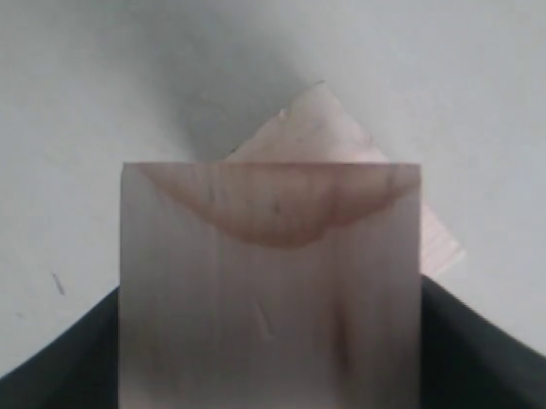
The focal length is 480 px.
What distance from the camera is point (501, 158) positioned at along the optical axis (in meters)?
0.235

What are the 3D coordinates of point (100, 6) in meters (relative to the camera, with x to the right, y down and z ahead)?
(-0.100, -0.115, 0.275)

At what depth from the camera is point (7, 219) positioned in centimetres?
29.0

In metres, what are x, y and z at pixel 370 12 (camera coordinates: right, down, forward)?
(0.050, -0.099, 0.247)

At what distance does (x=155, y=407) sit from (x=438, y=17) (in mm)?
223

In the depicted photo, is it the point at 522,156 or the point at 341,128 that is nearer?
the point at 341,128

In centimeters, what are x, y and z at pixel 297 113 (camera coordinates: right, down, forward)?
(0.9, -3.3, 17.5)

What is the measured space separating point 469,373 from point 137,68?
24.2cm

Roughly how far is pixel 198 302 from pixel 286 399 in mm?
25

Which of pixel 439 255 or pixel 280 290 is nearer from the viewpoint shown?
pixel 280 290

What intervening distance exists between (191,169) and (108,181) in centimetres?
19.5

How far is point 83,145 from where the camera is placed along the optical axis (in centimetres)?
27.9

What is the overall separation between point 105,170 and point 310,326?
21.4 centimetres

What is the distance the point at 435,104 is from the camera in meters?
0.241

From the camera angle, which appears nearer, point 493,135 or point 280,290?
point 280,290

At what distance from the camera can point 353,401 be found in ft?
0.310

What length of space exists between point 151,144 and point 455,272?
173 millimetres

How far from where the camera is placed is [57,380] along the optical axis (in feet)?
0.255

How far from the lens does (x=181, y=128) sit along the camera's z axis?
0.267 meters

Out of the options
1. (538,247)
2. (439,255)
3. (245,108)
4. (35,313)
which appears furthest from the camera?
(35,313)

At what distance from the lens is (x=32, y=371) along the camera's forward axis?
0.264ft

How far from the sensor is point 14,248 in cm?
29.0

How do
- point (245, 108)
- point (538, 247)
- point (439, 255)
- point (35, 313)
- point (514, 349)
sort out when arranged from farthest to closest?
1. point (35, 313)
2. point (245, 108)
3. point (538, 247)
4. point (439, 255)
5. point (514, 349)
